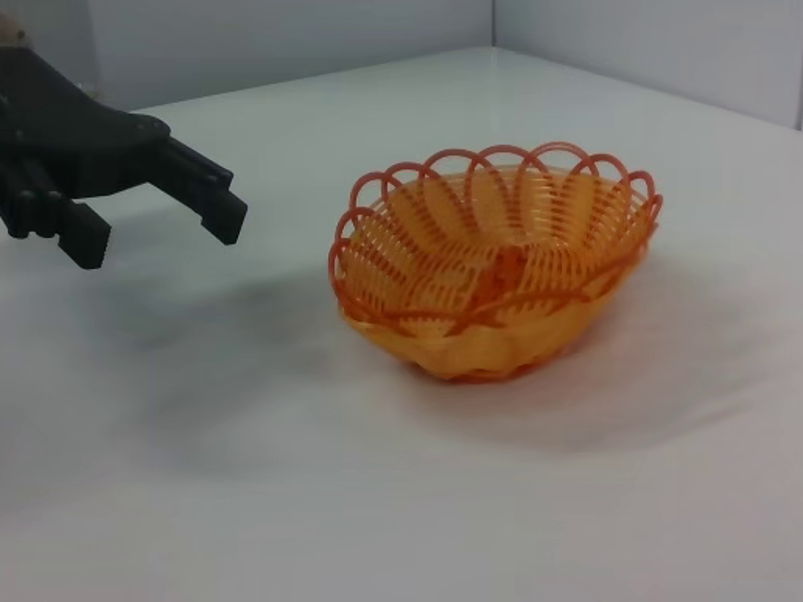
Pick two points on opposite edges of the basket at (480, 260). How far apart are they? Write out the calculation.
Real size ≈ 13.3 cm
Edges: (330, 272), (645, 254)
Apparent size = √((645 - 330)² + (272 - 254)²) = 316 px
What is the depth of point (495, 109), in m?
0.779
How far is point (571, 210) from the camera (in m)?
0.484
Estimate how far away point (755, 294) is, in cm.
44.1
